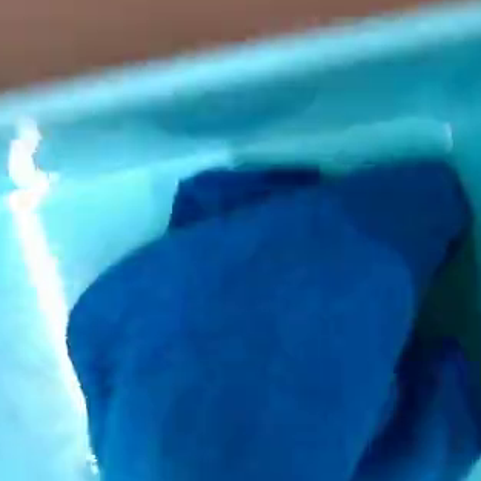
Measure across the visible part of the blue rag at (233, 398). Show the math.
Physical span ~ 12.5 cm
Endpoints: (88, 410), (473, 380)
Span in pixels = sqrt((473 - 88)**2 + (410 - 380)**2) = 386 px
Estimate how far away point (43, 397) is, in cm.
22.6
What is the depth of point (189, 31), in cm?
19.9
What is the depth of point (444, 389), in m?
0.193
